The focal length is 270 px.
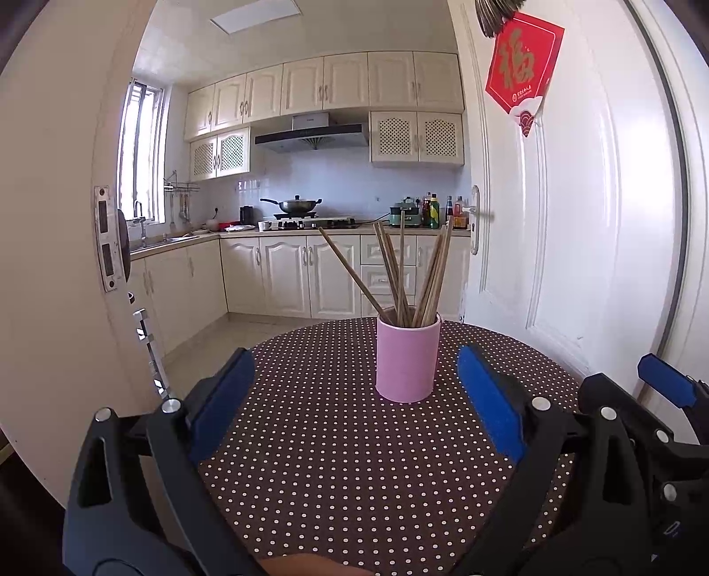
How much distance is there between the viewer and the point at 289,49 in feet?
5.11

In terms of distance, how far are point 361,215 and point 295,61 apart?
4.927 feet

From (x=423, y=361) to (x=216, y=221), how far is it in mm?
2657

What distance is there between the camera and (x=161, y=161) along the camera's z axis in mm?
1800

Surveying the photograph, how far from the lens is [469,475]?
195 millimetres

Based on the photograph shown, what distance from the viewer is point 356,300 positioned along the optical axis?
2.02 metres

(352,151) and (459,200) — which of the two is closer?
(459,200)

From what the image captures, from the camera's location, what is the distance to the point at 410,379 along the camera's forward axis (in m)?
0.31

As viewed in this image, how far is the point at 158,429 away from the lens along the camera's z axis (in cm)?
5.3

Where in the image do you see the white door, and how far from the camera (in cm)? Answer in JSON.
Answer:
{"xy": [575, 222], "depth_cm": 40.0}

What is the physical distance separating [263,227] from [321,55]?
1541mm

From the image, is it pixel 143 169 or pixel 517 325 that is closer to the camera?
pixel 517 325

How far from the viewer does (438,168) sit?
81.58 inches

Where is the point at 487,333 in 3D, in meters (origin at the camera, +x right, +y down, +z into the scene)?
(0.256, 0.117, 0.489)

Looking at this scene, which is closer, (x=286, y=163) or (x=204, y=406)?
(x=204, y=406)

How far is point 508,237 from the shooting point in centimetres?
68.2

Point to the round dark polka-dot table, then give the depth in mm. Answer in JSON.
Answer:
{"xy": [345, 465], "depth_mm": 221}

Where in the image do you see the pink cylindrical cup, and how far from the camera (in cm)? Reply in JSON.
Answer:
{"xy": [407, 361], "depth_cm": 30.5}

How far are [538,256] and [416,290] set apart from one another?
1399 millimetres

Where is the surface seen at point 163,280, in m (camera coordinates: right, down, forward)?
(-1.224, 0.039, 1.419)
